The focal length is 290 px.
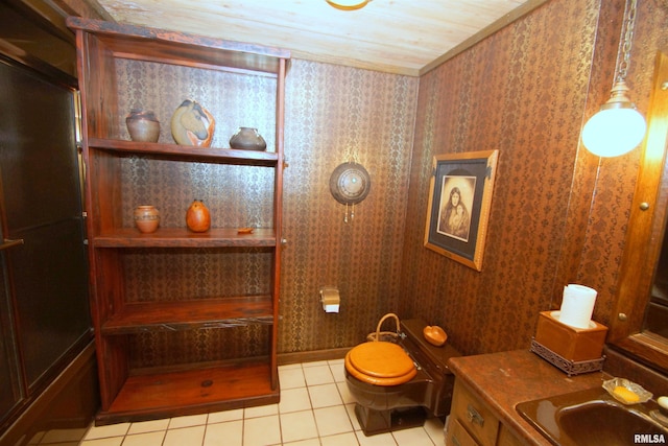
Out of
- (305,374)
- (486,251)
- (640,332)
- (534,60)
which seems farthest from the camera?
(305,374)

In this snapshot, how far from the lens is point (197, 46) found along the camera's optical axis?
62.9 inches

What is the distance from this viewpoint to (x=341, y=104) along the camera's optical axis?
221 centimetres

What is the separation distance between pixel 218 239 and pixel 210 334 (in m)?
0.92

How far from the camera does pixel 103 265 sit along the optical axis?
1712 mm

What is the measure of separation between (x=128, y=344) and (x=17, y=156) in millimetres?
1426

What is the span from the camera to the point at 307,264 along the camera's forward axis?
2.33m

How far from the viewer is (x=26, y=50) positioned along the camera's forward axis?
4.17 feet

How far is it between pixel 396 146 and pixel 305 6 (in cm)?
118

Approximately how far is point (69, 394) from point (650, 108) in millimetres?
2830

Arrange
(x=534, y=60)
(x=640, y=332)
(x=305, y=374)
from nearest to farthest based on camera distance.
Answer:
(x=640, y=332) < (x=534, y=60) < (x=305, y=374)

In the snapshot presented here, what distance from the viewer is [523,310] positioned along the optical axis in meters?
1.41

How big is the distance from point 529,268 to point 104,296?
232cm

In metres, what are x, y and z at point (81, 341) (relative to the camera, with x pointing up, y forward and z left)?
(-0.69, 1.73, 1.49)

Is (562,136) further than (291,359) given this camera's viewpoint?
No

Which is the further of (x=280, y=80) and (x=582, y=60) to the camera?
(x=280, y=80)

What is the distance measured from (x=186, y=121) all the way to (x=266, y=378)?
181 cm

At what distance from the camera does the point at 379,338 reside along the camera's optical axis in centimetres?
226

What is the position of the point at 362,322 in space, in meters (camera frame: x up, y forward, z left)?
(-0.86, 2.54, -0.25)

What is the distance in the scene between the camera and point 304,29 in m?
1.77

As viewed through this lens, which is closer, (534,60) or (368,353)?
(534,60)

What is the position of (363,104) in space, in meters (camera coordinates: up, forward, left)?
(0.91, 2.26, -0.23)

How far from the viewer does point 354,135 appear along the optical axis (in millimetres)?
2273
